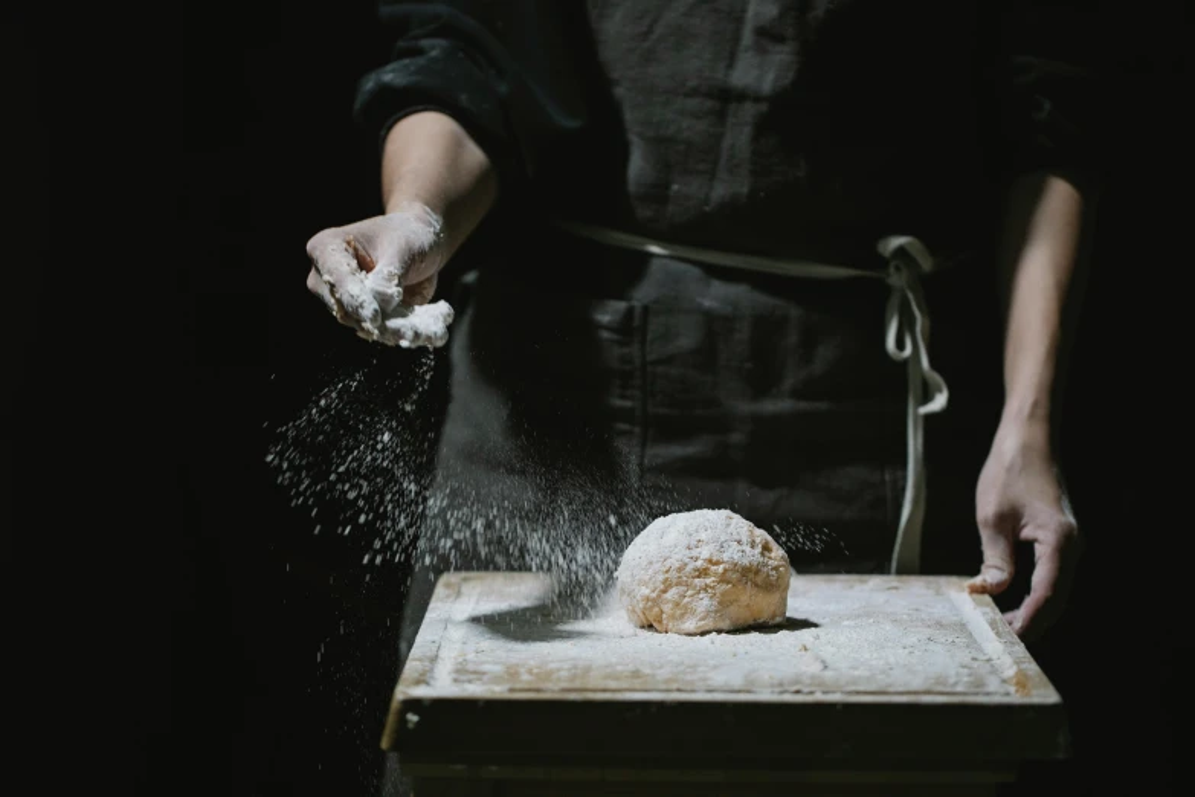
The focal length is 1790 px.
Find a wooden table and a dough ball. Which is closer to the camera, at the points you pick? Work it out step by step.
Wooden table: pixel (722, 696), depth ~ 120.7 cm
Dough ball: pixel (704, 574), depth ~ 139.4 cm
Depths: 120.7 < 139.4
Closer to the camera: wooden table
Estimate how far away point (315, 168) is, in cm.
196.9
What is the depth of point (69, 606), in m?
1.849
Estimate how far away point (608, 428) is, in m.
1.651
